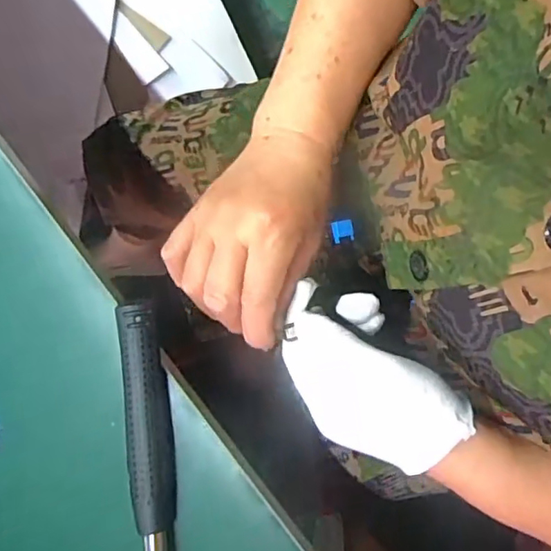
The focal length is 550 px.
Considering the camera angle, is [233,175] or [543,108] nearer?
[543,108]

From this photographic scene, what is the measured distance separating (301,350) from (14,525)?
0.201m

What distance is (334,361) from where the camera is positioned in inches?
12.72

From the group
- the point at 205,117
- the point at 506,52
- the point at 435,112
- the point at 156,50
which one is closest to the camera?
the point at 506,52

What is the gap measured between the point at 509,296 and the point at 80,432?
10.46 inches

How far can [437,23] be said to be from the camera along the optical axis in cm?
25.3

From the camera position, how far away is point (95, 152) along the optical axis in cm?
65.4

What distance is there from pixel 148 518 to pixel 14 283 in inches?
6.57

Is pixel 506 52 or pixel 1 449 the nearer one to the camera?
pixel 506 52

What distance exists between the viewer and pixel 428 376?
0.308 m

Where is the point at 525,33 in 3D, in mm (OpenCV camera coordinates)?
(102, -98, 207)

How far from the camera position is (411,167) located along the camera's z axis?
325mm

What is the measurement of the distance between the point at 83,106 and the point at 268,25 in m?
0.534

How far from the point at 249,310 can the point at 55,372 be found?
0.424 feet

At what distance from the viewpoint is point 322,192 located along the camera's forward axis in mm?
356

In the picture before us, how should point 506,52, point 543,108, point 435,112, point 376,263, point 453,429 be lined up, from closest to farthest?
point 543,108 < point 506,52 < point 435,112 < point 453,429 < point 376,263

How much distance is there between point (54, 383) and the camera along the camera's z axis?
36.1 centimetres

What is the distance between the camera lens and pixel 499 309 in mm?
265

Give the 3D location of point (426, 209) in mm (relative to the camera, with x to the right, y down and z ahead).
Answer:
(83, -37, 291)

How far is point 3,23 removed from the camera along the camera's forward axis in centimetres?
84.4

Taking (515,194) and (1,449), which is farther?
(1,449)

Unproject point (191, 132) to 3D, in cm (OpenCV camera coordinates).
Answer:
(-8.7, -15.3, 58.7)

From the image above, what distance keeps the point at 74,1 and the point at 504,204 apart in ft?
2.782
